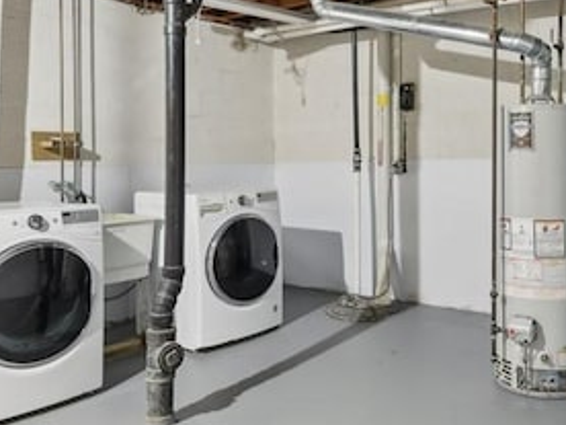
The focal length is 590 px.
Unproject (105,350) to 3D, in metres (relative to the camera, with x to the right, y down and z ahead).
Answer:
(-0.96, 0.76, 3.78)

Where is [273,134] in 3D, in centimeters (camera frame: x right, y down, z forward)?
(-5, -72, 548)

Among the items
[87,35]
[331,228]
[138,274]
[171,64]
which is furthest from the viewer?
[331,228]

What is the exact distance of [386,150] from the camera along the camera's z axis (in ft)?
15.2

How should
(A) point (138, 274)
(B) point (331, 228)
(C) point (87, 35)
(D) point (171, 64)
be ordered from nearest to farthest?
(D) point (171, 64)
(A) point (138, 274)
(C) point (87, 35)
(B) point (331, 228)

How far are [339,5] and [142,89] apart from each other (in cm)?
170

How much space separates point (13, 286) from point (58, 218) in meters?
0.34

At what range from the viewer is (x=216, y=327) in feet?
12.3

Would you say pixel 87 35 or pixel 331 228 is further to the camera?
pixel 331 228

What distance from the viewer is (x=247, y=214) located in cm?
388

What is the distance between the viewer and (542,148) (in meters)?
2.57

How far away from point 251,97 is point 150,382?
121 inches

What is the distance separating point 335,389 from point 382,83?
2.54 meters

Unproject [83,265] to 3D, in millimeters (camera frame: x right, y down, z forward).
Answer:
(-918, 237, 3157)

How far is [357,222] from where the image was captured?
15.9ft

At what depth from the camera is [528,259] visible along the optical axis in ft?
8.65

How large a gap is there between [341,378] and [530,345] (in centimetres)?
99

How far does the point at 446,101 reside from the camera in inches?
168

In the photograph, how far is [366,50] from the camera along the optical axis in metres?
4.74

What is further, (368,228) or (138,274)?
(368,228)

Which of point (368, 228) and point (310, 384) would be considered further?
point (368, 228)

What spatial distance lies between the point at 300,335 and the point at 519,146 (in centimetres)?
196

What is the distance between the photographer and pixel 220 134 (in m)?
5.11
